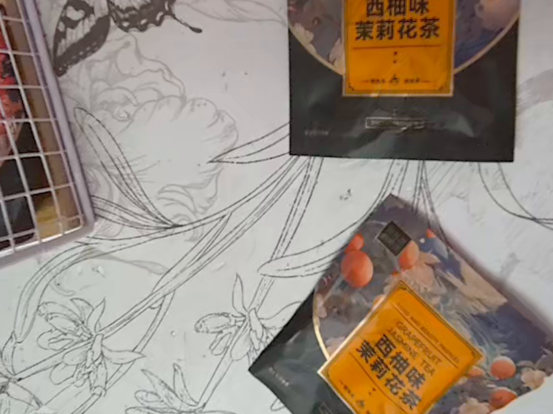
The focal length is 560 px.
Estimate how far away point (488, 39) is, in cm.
18.9
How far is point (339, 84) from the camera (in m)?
0.202
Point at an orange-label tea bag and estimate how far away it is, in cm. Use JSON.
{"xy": [406, 356], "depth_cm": 20.4}
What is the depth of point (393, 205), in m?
0.206
